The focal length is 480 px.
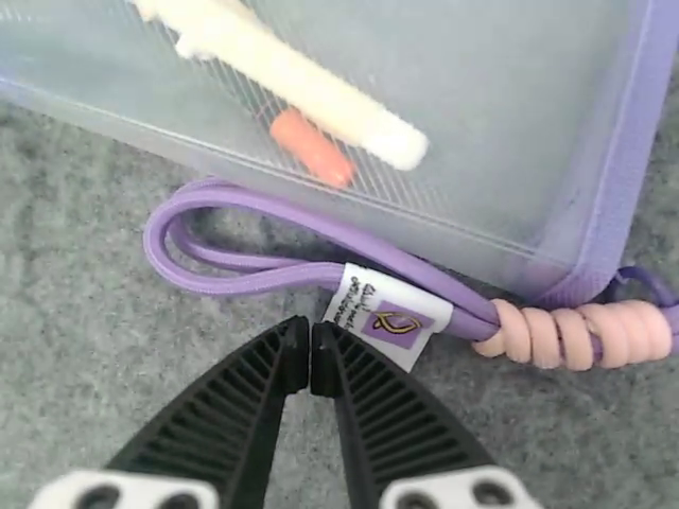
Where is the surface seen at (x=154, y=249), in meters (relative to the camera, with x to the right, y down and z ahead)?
(-0.054, -0.002, 0.134)

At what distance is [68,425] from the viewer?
0.437 feet

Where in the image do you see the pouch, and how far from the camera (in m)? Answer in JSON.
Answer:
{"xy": [477, 127], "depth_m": 0.141}

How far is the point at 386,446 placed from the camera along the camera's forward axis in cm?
8.6

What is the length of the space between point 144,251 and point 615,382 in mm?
138

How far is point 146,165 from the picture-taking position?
0.14 meters

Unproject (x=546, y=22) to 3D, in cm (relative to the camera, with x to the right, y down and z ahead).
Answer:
(5.9, -7.0, 14.4)

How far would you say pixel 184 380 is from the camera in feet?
0.45

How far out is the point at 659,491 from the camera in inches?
4.99

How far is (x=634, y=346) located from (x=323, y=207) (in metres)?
0.09

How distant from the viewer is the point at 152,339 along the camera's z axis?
0.14m

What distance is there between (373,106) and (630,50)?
0.256ft

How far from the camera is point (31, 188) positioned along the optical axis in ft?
0.47

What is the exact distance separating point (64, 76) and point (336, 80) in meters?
0.09

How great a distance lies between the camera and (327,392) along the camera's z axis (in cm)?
11.7
